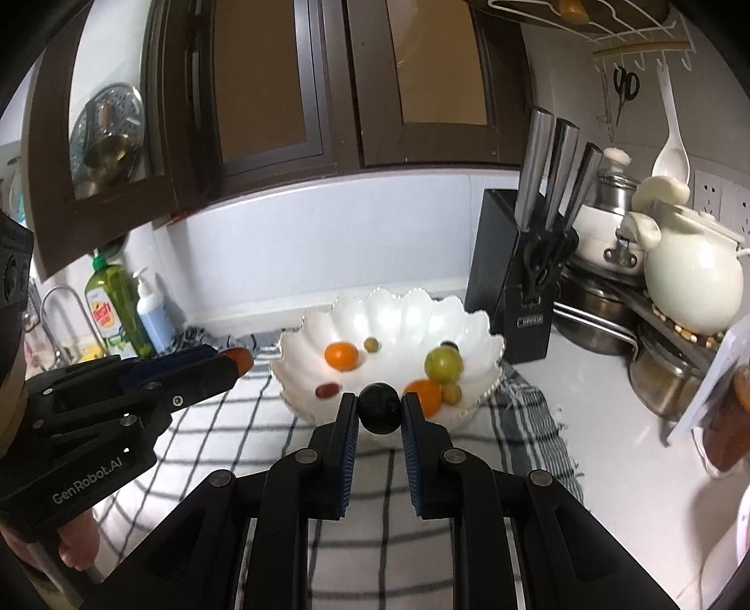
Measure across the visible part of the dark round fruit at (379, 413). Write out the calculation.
Real size ≈ 2.2 cm
Opposite edges: (379, 382), (379, 434)
Size in pixels = 434 - 382 = 52 px
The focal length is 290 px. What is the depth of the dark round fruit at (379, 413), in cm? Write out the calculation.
Distance from the camera = focal length * real size / size in pixels = 290 * 2.2 / 52 = 12.3 cm
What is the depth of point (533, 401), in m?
0.317
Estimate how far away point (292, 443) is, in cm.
30.7
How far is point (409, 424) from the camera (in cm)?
10.0
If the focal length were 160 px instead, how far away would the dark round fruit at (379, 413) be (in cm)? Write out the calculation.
Distance from the camera = focal length * real size / size in pixels = 160 * 2.2 / 52 = 6.8 cm
